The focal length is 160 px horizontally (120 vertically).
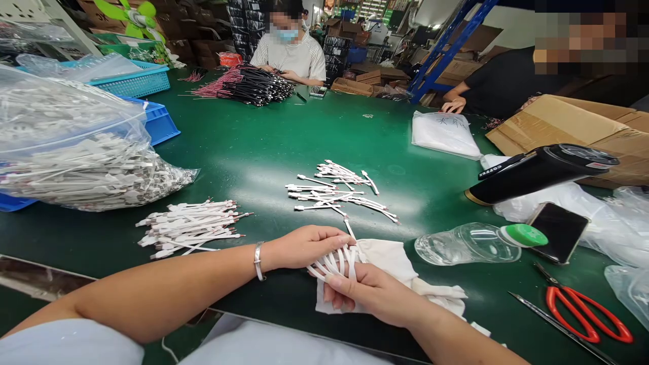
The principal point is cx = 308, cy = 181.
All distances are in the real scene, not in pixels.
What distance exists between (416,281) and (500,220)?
0.340m

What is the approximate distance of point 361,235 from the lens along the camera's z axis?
305mm

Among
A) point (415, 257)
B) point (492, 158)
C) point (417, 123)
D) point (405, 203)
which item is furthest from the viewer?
point (417, 123)

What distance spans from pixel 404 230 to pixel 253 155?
0.432 metres

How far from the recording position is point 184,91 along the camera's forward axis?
69.2 cm

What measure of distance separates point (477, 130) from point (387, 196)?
31.66 inches

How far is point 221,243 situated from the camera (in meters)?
0.268

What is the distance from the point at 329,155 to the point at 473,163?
521 mm

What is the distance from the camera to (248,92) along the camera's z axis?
0.664 m

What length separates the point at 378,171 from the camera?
0.451 m

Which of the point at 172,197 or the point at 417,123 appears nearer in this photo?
the point at 172,197

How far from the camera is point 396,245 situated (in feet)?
0.969

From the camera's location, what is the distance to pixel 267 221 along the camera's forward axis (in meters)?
0.307

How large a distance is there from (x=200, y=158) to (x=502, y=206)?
77.5 cm

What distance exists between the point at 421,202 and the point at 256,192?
1.294 feet

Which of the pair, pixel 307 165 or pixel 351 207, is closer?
pixel 351 207

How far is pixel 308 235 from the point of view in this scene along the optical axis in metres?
0.214

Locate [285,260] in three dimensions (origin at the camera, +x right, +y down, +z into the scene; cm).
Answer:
(-2.8, 12.6, 19.4)

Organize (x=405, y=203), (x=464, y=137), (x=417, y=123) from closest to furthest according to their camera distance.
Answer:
(x=405, y=203) < (x=464, y=137) < (x=417, y=123)

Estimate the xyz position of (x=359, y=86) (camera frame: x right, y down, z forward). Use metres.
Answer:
(0.565, -1.422, 1.801)

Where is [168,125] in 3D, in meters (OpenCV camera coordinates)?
(-0.386, -0.206, 0.440)

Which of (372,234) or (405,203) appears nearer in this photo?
(372,234)

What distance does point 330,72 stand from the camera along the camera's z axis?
2.038 meters
